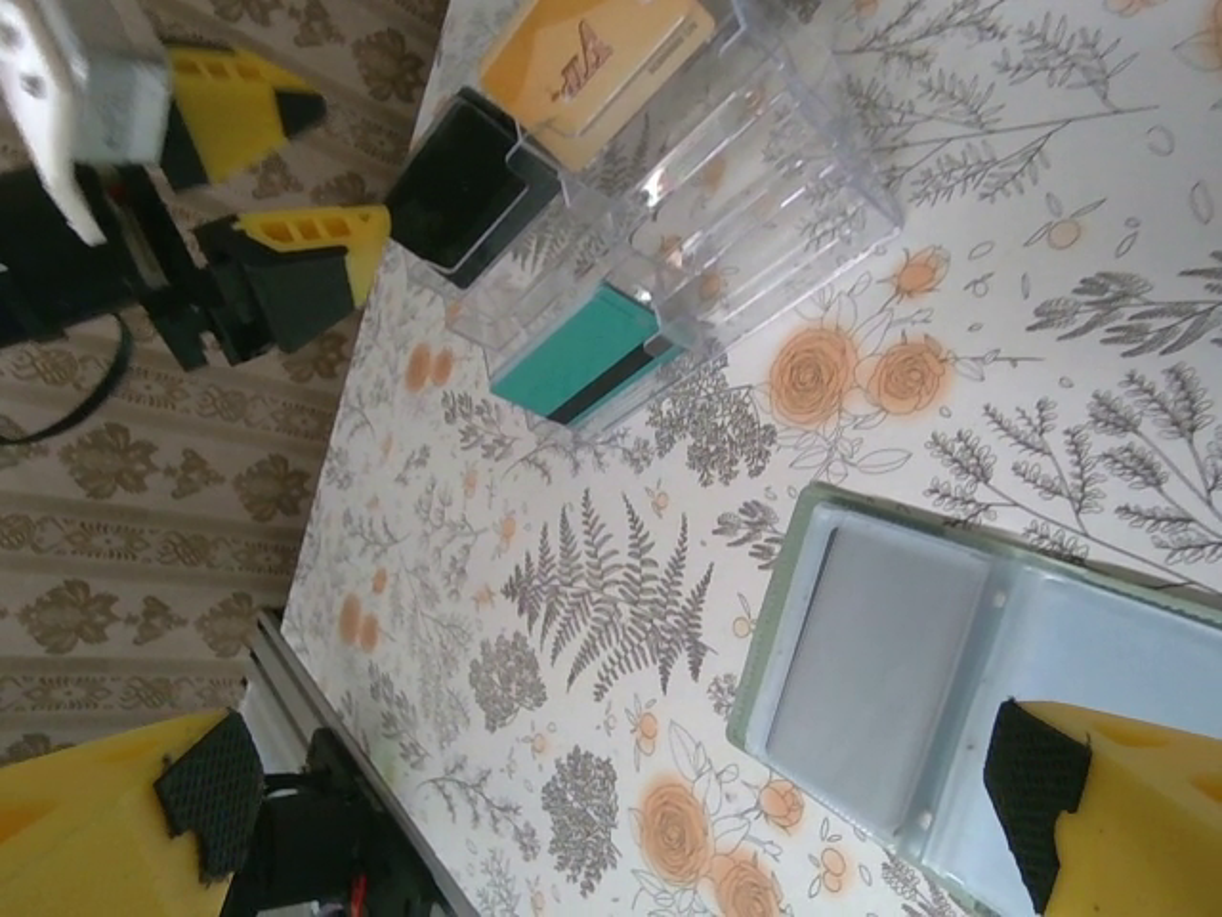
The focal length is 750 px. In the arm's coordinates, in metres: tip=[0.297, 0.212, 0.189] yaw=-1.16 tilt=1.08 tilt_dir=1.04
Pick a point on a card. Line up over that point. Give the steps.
Card: pixel (575, 67)
Spot straight below the gripper: (1094, 726)
Offset right in the image ≈ -0.098 m
Offset up in the image ≈ 0.248 m
Image right, in the arm's axes = (cos(yaw), sin(yaw)) = (cos(-1.16), sin(-1.16)) = (0.399, -0.917)
Image up, in the arm's axes = (-sin(yaw), cos(yaw)) = (0.917, 0.399)
Move = offset right × image right + offset up × image up = -0.098 × (0.399, -0.917) + 0.248 × (0.917, 0.399) = (0.188, 0.189) m
Target = tip + move = (0.297, 0.212) + (0.188, 0.189) = (0.485, 0.401) m
Length of the move = √(0.188² + 0.189²) = 0.267 m
Lined up before moving (within 0.02 m)? 0.267 ≥ 0.02, so no
